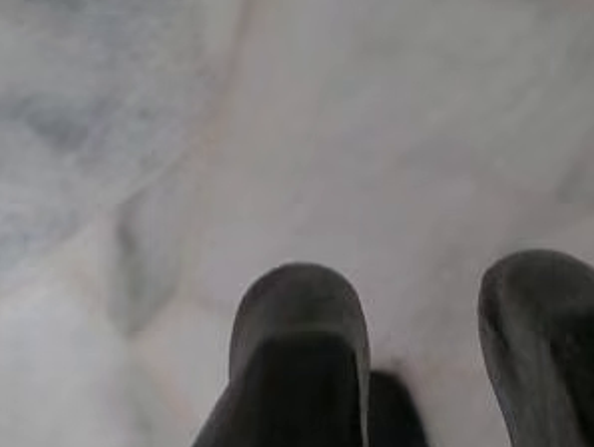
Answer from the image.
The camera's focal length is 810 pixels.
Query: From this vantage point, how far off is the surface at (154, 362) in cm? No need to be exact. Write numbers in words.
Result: sixty-eight centimetres
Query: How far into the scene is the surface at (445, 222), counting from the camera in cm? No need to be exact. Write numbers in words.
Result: sixty-six centimetres
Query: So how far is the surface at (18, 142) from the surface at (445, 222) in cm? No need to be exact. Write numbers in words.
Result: thirty-seven centimetres
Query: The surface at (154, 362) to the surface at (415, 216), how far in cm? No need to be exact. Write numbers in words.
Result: twenty-five centimetres
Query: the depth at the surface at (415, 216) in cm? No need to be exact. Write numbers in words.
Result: sixty-seven centimetres
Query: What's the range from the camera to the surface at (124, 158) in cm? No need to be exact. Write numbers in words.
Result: seventy centimetres
